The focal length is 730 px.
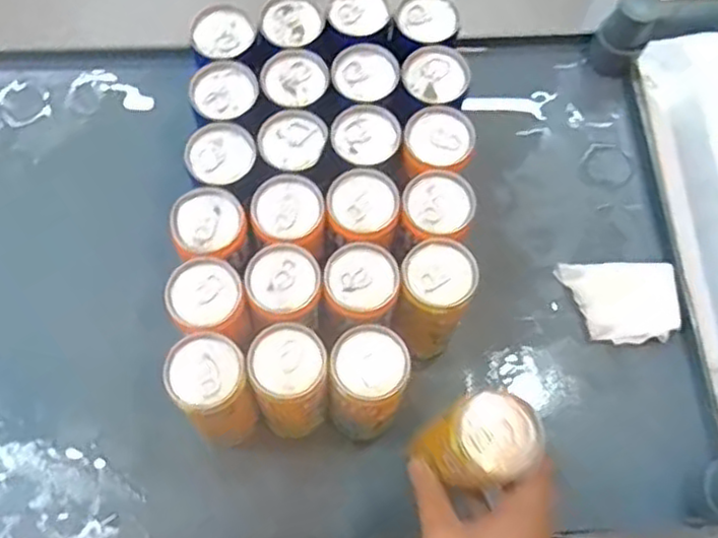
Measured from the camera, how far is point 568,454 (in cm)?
66.1

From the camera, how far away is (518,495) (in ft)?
1.524

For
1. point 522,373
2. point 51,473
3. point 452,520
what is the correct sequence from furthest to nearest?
point 522,373
point 51,473
point 452,520

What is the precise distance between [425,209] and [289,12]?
0.686 ft

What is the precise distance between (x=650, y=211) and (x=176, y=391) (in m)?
0.484

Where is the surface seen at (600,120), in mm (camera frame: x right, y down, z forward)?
(246, -152, 752)

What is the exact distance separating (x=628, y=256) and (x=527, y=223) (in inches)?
3.81

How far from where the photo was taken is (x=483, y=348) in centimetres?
68.8

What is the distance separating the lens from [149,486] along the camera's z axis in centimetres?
60.5

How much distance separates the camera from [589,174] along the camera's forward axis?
73.1cm

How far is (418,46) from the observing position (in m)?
0.605

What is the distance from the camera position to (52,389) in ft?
2.150

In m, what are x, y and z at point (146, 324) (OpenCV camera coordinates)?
(-0.197, 0.051, 0.668)

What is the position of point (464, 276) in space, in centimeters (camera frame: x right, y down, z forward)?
(7.6, 0.6, 53.1)

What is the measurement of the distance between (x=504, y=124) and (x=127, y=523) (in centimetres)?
50.8

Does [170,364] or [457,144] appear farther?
[457,144]

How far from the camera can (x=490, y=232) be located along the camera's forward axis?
0.708 metres

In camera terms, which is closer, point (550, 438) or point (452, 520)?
point (452, 520)

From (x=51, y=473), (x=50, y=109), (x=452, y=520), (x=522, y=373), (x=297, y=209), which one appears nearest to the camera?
(x=452, y=520)

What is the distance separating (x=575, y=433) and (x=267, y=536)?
28.7 centimetres

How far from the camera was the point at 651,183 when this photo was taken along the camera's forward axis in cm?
73.0

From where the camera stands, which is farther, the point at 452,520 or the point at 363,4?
the point at 363,4

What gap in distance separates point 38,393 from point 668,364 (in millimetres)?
566
